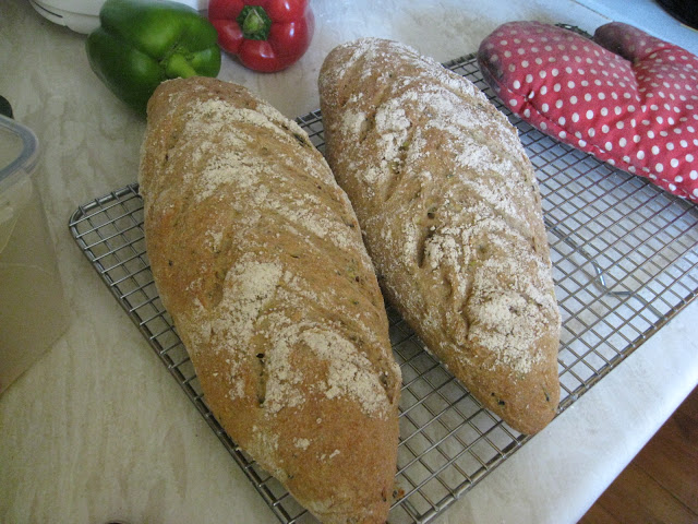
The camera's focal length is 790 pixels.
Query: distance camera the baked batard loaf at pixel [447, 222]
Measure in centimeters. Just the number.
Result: 47.0
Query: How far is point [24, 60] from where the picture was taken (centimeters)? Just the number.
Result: 64.5
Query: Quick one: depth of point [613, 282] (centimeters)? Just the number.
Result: 53.1
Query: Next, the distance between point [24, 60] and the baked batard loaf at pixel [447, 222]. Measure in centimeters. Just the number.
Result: 39.5
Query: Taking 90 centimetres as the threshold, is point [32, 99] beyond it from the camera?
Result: no
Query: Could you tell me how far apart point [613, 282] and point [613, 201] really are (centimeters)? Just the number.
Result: 9.0
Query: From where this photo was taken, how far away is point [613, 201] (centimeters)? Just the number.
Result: 59.5
